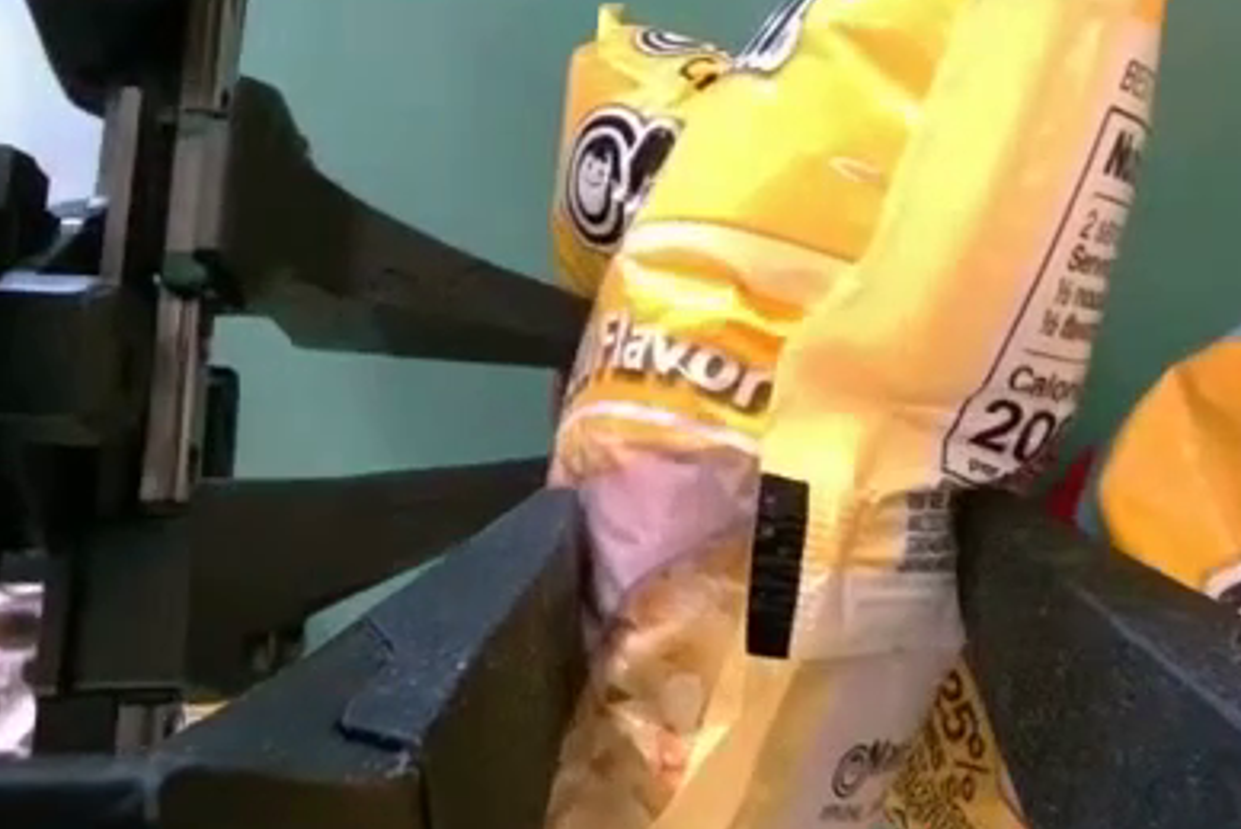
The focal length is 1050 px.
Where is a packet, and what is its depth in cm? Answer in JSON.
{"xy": [775, 577], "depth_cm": 9.0}
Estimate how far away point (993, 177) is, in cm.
8.8
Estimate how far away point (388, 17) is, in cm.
24.8
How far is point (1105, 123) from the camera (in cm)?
9.1
